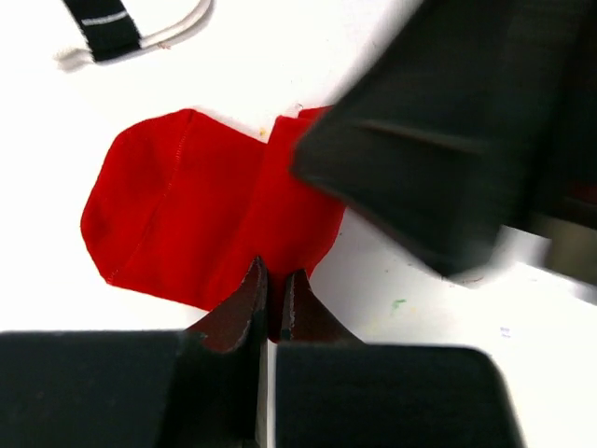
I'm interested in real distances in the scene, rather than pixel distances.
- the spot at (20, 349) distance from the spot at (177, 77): 151 millimeters
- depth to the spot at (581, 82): 63 millimeters
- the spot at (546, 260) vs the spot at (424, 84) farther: the spot at (424, 84)
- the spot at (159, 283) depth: 152 millimeters
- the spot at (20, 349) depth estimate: 33 millimeters
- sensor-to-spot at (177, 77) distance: 160 millimeters
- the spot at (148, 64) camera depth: 157 millimeters
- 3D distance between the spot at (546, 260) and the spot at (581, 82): 32 millimeters
